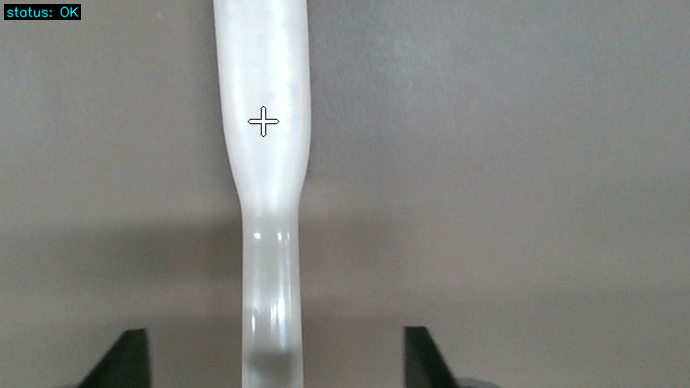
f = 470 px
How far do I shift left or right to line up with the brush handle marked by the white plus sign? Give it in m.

Left: 0.007 m

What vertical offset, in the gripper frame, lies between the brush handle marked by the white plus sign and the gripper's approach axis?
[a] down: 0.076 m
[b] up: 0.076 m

b

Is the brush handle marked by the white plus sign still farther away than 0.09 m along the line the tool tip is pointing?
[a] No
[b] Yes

a

